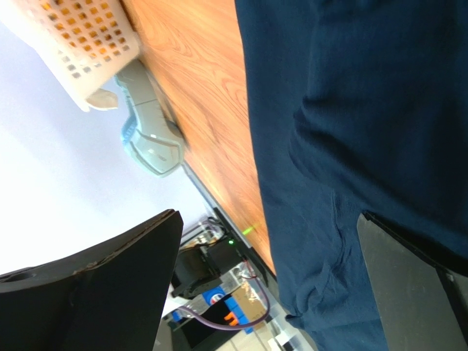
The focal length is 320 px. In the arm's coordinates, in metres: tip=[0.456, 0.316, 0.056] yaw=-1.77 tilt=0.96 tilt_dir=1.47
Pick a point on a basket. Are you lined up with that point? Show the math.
Basket: pixel (87, 36)
Going straight down, the gripper lands at: (321, 177)
Error right in the picture ≈ -0.343 m
Error up in the picture ≈ -0.071 m, after correcting for the viewing angle (in raw pixels, the point is above the landing spot)
Picture right, in the arm's axes = (cos(yaw), sin(yaw)) = (cos(-1.77), sin(-1.77)) = (-0.198, -0.980)
Picture up, in the arm's axes = (-sin(yaw), cos(yaw)) = (0.980, -0.198)
Move = error right × picture right + error up × picture up = -0.343 × (-0.198, -0.980) + (-0.071) × (0.980, -0.198) = (-0.002, 0.350) m
Goal = tip + move = (0.456, 0.316) + (-0.002, 0.350) = (0.454, 0.666) m
Length of the move = √((-0.002)² + 0.350²) = 0.350 m
Lined up (within 0.02 m)? 0.350 ≥ 0.02, so no
